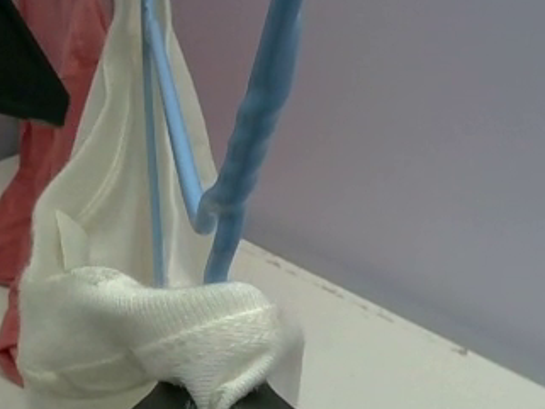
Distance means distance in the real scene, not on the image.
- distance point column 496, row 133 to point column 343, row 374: 274 mm
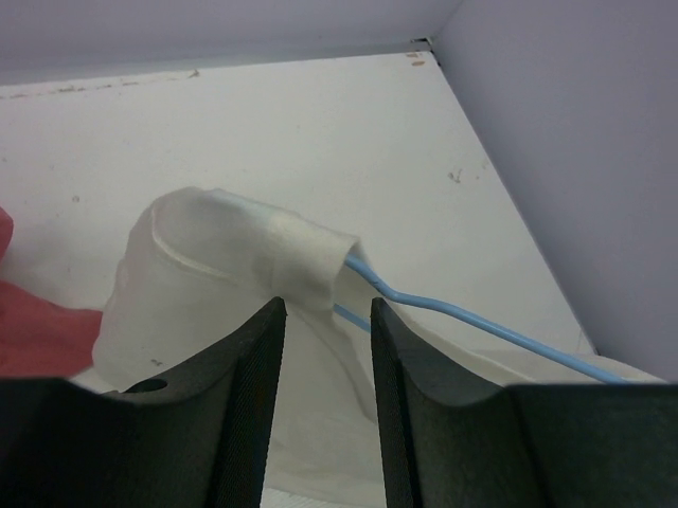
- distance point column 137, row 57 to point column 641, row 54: 680 mm
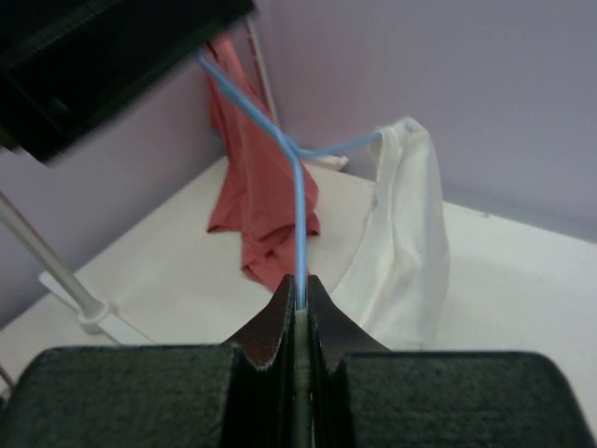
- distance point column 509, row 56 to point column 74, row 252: 894 mm
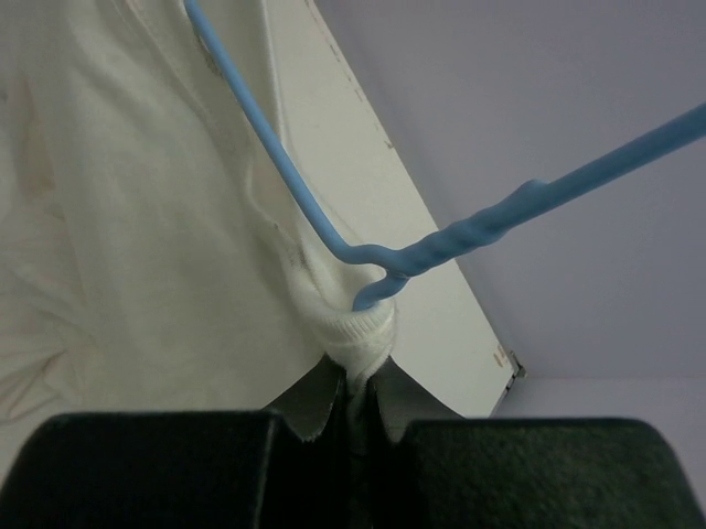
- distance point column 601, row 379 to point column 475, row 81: 514 mm
